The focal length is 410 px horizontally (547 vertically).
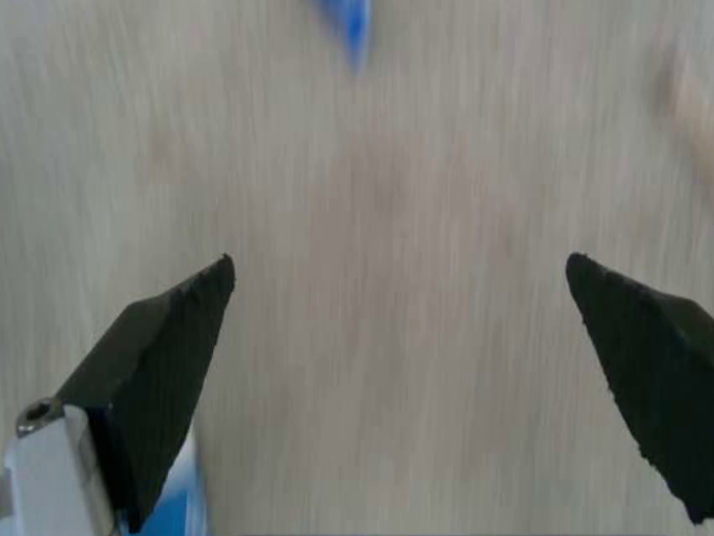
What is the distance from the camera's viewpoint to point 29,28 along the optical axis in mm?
338

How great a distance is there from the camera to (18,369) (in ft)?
0.943

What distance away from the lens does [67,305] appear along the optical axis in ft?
0.962

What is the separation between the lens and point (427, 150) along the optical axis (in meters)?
0.304

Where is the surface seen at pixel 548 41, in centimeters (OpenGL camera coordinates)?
(15.1, 13.4, -31.6)

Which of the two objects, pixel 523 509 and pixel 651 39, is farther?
pixel 651 39

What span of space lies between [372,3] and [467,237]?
0.163m

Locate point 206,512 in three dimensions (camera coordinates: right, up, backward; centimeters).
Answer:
(-9.9, -12.1, -26.9)

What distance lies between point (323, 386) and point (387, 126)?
0.152m

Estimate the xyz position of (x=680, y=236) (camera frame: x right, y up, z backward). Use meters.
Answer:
(0.235, 0.017, -0.285)

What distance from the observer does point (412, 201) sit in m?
0.297

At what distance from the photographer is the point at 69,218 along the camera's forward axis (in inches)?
12.01

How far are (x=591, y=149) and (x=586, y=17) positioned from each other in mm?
86

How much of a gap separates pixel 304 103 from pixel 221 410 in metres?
0.179

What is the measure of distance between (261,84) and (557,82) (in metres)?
0.230

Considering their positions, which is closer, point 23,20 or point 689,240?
point 689,240

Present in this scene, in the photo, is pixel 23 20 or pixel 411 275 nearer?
pixel 411 275

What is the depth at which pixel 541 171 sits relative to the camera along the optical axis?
298mm

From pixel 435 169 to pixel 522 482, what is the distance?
6.80 inches

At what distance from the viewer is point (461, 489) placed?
0.859 feet

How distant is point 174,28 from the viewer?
33.1cm
